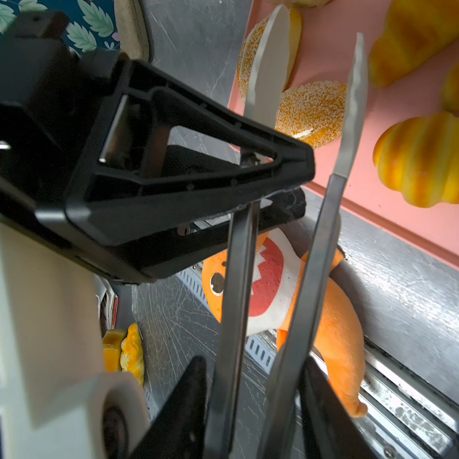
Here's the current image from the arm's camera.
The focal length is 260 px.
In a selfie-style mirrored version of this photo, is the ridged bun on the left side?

Yes

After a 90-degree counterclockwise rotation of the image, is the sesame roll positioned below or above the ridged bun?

Below

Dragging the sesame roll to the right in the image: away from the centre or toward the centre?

Away from the centre

